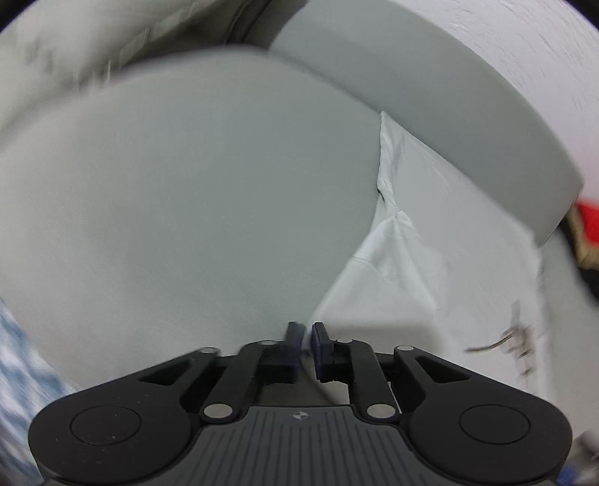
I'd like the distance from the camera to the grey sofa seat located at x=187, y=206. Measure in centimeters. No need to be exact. 20 cm.
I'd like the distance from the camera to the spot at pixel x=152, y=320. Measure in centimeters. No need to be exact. 15 cm.
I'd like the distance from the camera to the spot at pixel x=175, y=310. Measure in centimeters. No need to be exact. 16 cm.
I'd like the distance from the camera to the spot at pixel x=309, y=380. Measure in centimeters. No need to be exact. 15 cm.
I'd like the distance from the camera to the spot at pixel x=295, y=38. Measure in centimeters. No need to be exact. 47 cm.
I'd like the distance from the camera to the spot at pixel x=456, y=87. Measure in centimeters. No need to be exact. 41 cm.
